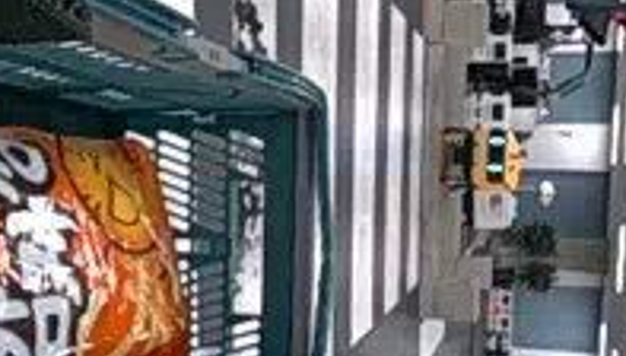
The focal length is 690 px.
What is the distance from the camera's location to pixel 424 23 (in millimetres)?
6242

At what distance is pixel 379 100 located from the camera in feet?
15.168

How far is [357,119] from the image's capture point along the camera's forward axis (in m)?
4.101

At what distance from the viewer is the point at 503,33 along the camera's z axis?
886.4 cm

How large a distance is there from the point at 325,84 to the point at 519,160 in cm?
427.2

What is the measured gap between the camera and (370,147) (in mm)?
4465

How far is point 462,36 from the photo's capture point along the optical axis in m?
6.604

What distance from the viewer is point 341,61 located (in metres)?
3.789

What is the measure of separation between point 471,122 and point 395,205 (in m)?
4.010

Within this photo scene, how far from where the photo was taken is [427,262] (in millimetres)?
6630

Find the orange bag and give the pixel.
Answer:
(90, 265)

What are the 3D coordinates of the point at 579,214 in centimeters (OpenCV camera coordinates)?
(462.0, 63.5, 1170.5)

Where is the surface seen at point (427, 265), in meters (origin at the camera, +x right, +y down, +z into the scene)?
(1.121, 0.858, 6.642)
